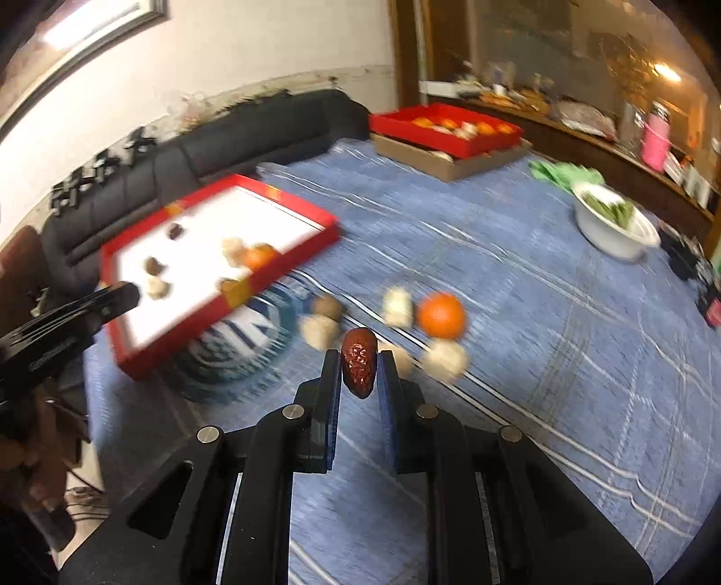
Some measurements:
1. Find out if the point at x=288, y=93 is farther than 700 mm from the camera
Yes.
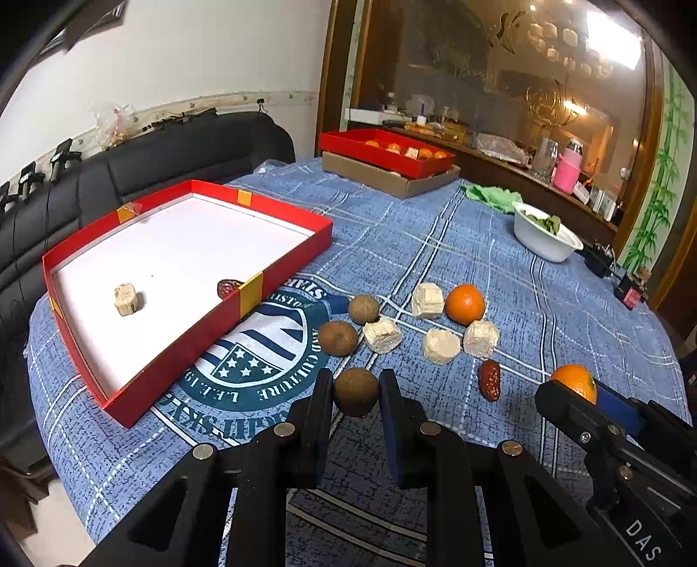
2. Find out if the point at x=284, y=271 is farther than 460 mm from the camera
No.
